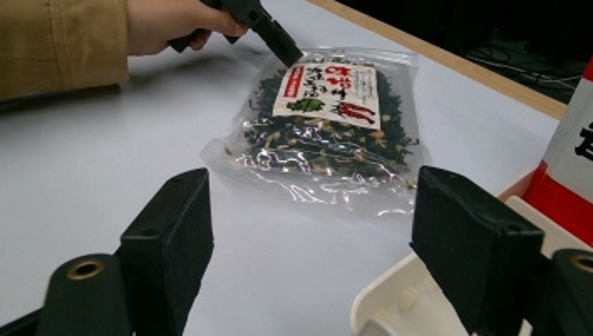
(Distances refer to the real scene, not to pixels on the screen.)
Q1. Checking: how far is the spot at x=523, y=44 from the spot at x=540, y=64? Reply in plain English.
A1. The direct distance between the spot at x=523, y=44 and the spot at x=540, y=64 works out to 0.198 m.

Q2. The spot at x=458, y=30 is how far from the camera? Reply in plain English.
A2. The spot at x=458, y=30 appears at a camera distance of 1.668 m.

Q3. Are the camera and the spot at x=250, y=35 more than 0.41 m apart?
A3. Yes

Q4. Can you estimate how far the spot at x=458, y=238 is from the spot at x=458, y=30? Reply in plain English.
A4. Measured point to point, the spot at x=458, y=30 and the spot at x=458, y=238 are 1.844 m apart.

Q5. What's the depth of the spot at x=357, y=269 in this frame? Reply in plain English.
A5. The range from the camera to the spot at x=357, y=269 is 0.258 m.

